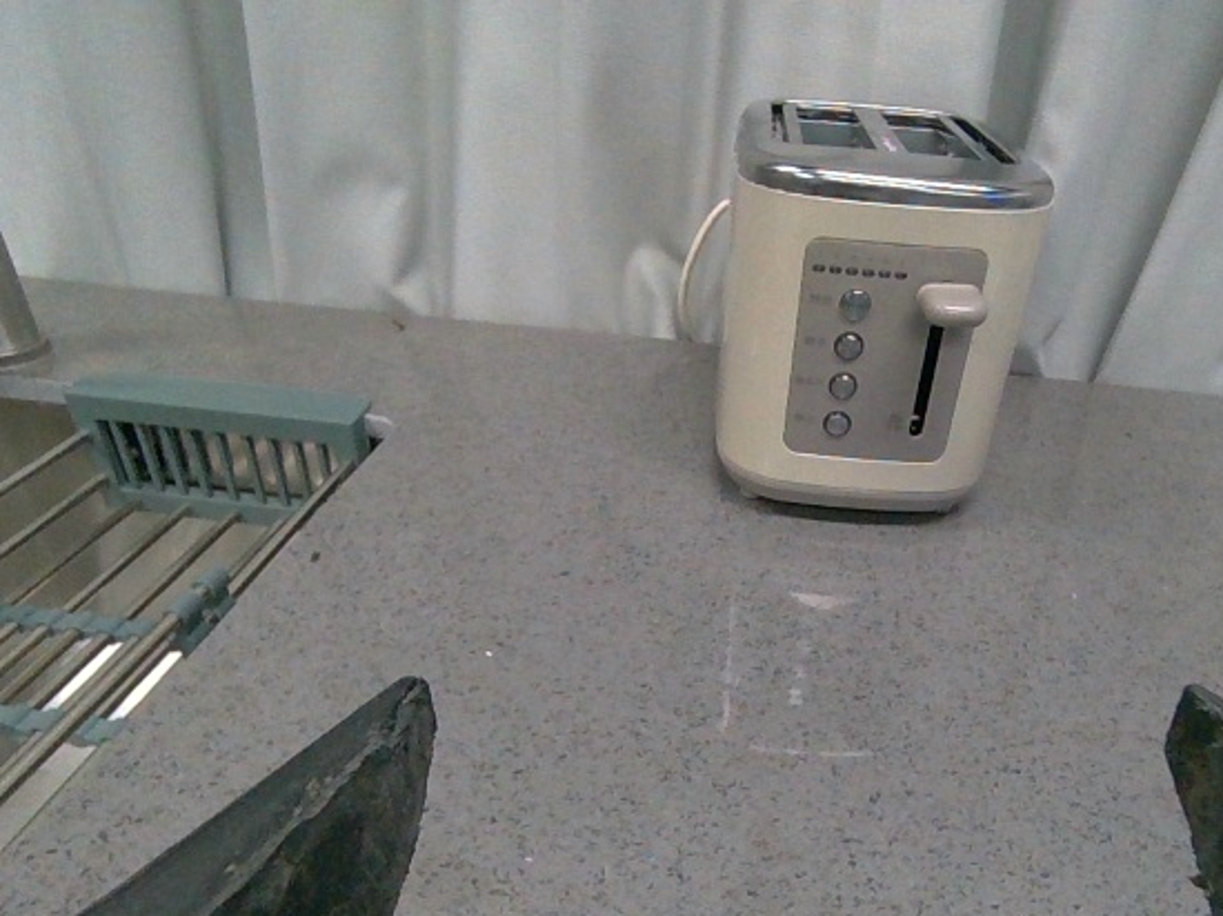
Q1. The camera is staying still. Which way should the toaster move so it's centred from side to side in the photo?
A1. left

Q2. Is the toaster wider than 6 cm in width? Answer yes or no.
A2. yes

